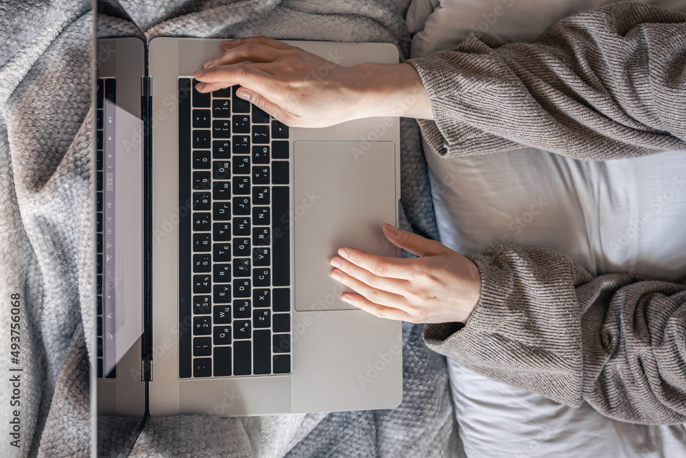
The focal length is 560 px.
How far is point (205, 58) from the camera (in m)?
0.522
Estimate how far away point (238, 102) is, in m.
0.522
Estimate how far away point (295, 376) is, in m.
0.534
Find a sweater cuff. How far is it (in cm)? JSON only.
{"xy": [481, 314], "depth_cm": 54.6}
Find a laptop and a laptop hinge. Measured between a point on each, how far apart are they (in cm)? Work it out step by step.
Laptop: at (235, 243), depth ≈ 52.1 cm
Laptop hinge: at (146, 227), depth ≈ 50.7 cm
Difference in the image plane ≈ 7.9 cm
Depth difference = 52.1 − 50.7 = 1.4 cm
Total distance = √(difference in the image plane² + depth difference²) = √(7.9² + 1.4²) = 8.0 cm
